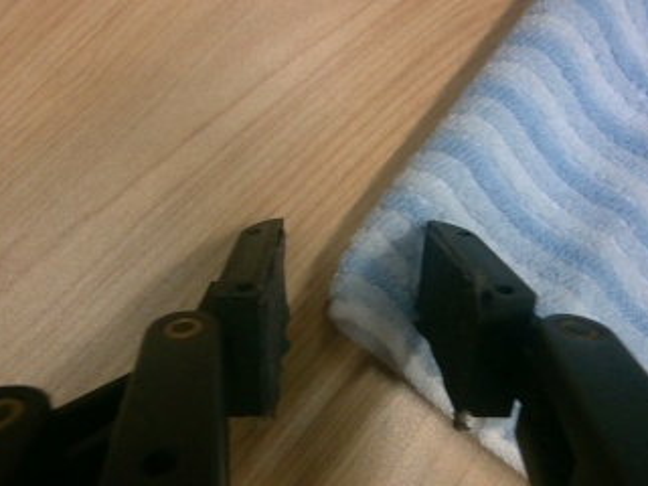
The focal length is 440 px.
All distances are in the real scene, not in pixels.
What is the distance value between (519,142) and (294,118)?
0.06 m

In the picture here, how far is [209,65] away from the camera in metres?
0.12

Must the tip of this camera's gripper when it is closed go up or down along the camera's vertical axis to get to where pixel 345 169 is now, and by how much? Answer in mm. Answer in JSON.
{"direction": "up", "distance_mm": 26}

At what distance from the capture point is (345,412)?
10.9 cm

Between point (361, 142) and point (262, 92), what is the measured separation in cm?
3.0

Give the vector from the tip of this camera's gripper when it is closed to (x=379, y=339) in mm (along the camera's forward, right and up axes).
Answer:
(-4, 6, -17)

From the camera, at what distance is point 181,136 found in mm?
114

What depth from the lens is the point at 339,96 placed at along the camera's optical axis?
121mm

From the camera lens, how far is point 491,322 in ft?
0.23

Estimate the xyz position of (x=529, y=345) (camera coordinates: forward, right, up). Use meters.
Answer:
(0.071, 0.033, -0.016)

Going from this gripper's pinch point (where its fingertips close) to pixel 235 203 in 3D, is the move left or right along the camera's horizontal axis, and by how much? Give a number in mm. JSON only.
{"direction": "left", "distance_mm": 30}

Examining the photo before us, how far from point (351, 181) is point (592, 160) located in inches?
2.72

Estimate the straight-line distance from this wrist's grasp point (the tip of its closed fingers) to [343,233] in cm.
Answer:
1.0

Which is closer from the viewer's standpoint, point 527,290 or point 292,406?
point 527,290

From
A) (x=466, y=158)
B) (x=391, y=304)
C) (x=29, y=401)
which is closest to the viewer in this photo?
(x=29, y=401)

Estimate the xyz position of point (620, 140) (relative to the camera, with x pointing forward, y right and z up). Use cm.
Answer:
(12.7, 8.5, 2.9)

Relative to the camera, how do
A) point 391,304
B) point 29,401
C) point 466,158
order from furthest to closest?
point 466,158, point 391,304, point 29,401

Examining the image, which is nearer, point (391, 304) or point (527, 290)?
point (527, 290)

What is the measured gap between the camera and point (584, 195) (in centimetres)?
12.3

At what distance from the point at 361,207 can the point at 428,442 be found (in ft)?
0.20

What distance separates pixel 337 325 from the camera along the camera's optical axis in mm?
110

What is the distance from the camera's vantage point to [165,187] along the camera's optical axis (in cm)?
11.1

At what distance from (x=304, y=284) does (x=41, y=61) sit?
90 mm

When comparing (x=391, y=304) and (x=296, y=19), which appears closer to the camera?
(x=391, y=304)

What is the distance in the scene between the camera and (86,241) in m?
0.11

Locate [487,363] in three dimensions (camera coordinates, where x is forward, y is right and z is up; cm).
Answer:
(7.3, 2.7, -2.0)

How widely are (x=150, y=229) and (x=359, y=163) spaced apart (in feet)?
0.19
